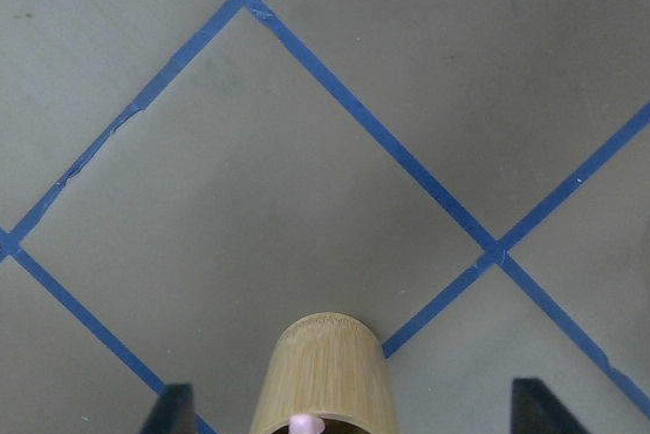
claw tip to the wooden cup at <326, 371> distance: 5.3 inches.
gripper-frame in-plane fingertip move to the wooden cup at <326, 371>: Left by 0.1 inches, down by 1.8 inches.
